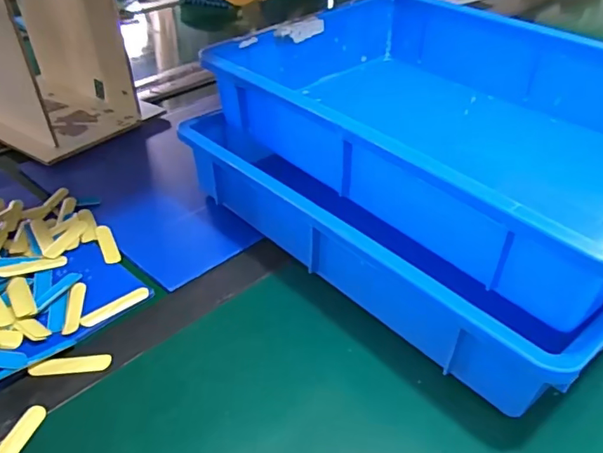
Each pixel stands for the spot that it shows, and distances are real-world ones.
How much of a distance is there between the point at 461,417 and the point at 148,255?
31.7 cm

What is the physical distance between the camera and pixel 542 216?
1.929 feet

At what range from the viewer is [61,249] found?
0.487 metres

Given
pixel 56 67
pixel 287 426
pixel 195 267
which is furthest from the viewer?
pixel 56 67

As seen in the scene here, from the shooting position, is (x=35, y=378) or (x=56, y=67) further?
(x=56, y=67)

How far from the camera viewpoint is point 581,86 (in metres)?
0.528

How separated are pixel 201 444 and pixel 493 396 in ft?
0.689

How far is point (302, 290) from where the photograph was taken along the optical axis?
45.4 centimetres

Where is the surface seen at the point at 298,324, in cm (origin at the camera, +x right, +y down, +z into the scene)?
(-0.4, 8.4, 42.1)

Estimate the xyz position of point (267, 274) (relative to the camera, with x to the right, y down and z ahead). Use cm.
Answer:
(-3.3, 4.7, 47.0)

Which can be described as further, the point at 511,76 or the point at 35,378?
the point at 511,76

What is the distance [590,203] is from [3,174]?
68.4 centimetres

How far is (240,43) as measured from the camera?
548 mm

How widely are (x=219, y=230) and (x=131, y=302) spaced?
12.8cm

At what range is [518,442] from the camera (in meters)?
0.333

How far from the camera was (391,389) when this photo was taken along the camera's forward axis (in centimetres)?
37.1

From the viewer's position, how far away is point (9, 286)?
43.3cm

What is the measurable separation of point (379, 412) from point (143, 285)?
0.780 feet

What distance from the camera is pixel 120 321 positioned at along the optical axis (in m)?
0.416

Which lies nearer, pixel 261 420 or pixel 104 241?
pixel 261 420

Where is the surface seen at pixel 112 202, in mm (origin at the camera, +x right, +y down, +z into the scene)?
(-216, -26, 570)

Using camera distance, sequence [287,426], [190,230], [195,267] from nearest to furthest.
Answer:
1. [287,426]
2. [195,267]
3. [190,230]

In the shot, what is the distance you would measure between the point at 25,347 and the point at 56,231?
15.6 centimetres
